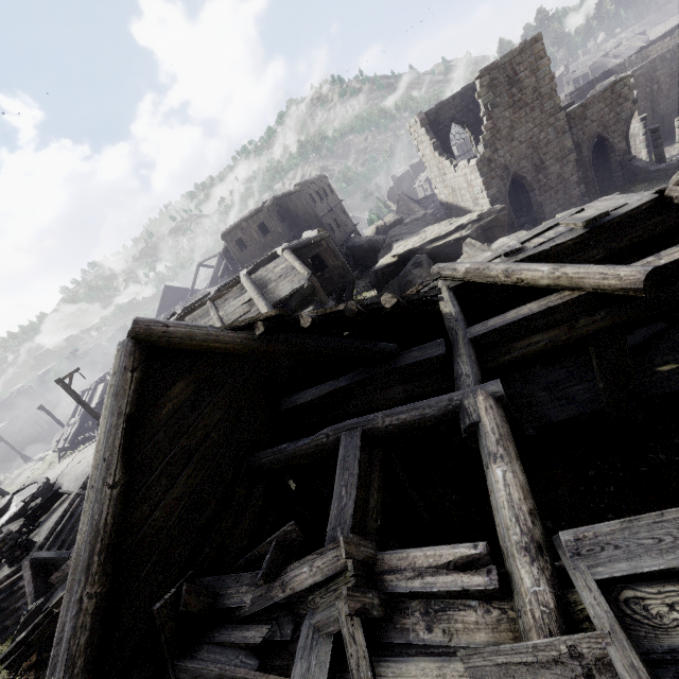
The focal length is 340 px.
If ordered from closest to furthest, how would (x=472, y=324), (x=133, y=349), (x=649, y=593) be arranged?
(x=649, y=593) → (x=133, y=349) → (x=472, y=324)

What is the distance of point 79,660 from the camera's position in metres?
3.42

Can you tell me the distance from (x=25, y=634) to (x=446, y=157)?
94.2 ft

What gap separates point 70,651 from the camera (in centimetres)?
343

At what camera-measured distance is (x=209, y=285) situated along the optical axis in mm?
39344

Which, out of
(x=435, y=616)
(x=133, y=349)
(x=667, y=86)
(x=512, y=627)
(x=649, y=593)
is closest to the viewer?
(x=649, y=593)

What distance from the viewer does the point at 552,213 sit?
70.6 feet

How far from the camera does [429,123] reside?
2381cm

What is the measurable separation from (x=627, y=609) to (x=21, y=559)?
1945 cm

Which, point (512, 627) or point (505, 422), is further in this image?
point (505, 422)

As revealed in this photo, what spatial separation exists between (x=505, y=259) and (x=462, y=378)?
4274 mm

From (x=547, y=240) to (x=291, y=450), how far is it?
748 cm

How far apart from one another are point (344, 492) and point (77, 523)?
16.7m

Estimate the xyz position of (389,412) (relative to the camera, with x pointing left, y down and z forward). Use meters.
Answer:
(-0.80, 1.15, 5.36)

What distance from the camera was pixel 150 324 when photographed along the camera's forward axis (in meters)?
5.34

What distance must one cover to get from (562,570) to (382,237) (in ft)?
93.7

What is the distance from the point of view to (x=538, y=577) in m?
2.67

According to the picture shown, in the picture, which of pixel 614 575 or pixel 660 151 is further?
pixel 660 151

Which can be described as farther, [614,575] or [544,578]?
[544,578]

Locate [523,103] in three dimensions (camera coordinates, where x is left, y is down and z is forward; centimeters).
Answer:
(-1044, -1338, 1925)

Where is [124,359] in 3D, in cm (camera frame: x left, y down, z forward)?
(322, 29, 508)

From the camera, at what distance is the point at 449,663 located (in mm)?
2709

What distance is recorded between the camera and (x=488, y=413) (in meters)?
4.29
